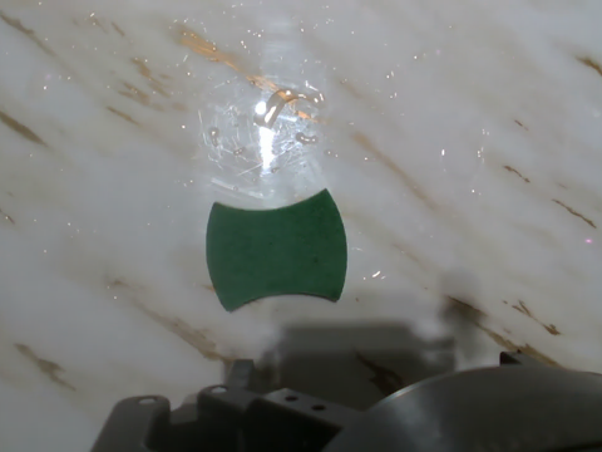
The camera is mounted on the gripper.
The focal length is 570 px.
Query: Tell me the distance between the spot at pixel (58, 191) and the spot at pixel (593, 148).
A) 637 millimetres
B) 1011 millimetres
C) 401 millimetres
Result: C
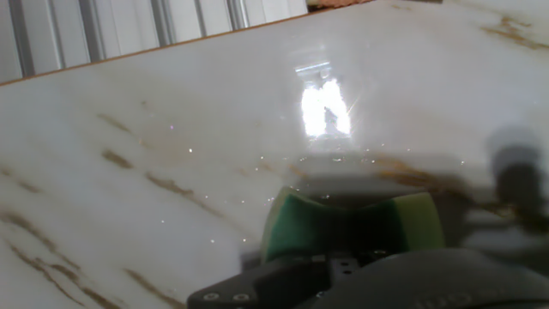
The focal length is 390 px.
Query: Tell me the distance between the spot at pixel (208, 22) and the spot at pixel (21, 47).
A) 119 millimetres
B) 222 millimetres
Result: A
